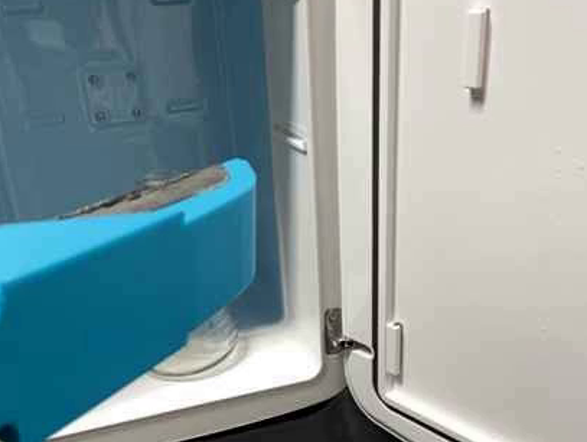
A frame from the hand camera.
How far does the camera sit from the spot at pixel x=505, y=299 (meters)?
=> Roughly 0.319 m from the viewpoint.
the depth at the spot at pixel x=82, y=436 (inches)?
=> 15.4 in from the camera.
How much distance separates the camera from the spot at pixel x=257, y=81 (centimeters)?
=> 45.3 cm or so.
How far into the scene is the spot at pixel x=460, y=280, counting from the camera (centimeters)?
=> 33.6 cm, roughly.
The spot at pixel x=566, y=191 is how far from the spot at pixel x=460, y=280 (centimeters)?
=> My estimate is 7.5 cm.
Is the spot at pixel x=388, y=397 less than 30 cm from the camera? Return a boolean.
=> False
